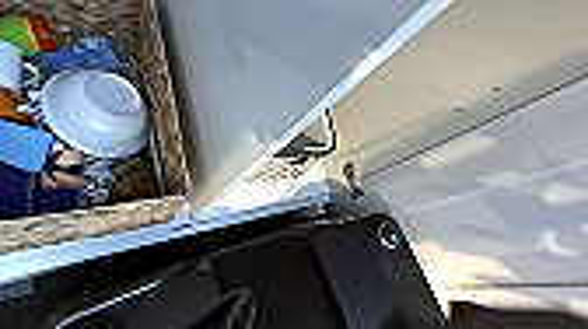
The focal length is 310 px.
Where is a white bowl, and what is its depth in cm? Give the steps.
Location: (89, 99)
Edges: (94, 71), (94, 152)
Size in pixels = 152 − 71 = 81 px
Physical size ≈ 14.4 cm
Depth = focal length × physical size ÷ size in pixels = 310 × 14.4 ÷ 81 = 55.1 cm
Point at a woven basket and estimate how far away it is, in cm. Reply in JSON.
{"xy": [120, 19], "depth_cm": 63.2}
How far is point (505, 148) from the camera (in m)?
0.51
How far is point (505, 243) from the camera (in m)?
0.55
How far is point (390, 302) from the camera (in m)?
0.60
